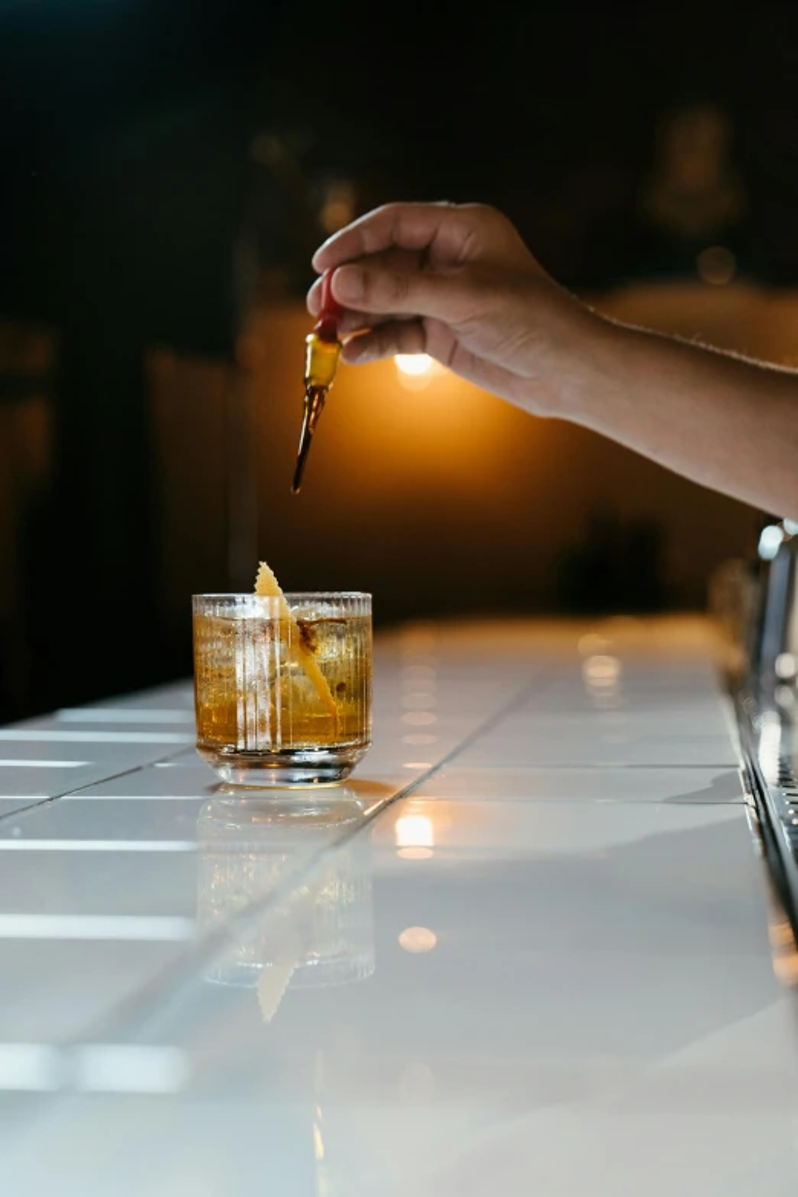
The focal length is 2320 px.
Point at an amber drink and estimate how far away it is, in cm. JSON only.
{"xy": [283, 687], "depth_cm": 107.1}
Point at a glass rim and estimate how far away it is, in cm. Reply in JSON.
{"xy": [288, 595], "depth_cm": 110.4}
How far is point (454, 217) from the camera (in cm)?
142.3
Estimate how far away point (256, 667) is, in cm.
107.6
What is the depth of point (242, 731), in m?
1.080
